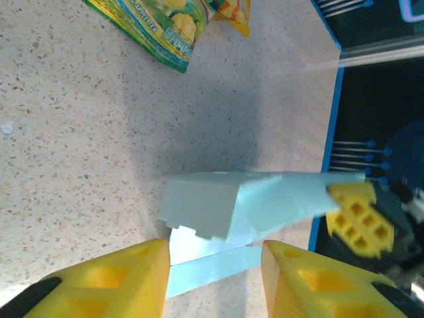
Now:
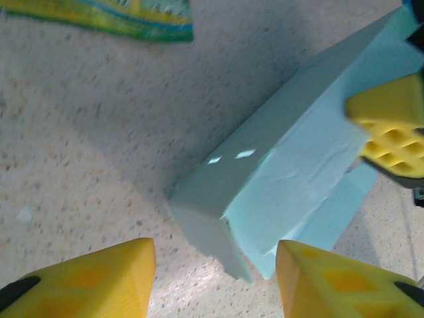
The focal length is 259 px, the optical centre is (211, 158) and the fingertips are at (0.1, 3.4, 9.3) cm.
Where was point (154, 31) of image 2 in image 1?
[162, 53]
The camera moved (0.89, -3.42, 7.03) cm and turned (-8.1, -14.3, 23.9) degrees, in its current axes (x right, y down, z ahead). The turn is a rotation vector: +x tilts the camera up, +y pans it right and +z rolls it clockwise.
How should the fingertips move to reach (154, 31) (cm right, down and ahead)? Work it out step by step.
In image 1: (162, 53)
Lens distortion: small
Without the rotation = (162, 53) rotated by (8.1, 14.3, -23.9) degrees = (178, 30)
Parallax in x = 178 - 154 = 24 px
Pixels from centre = 178 - 211 = -33 px
Depth = (focal length * move right - pixels from centre * move ahead) / parallax = (259 * 0.89 - (-33) * 7.03) / 24 = (230.51 - (-231.99)) / 24 = 462.5 / 24 = 19.3 cm
Right of the camera ≈ -4.4 cm
Down from the camera ≈ -9.6 cm
From the fingertips = (right, down, depth) - fingertips = (-4.4, -9.6, 19.3) - (0.1, 3.4, 9.3) = (-4.5, -13.0, 10.0) cm
Between the fingers? no
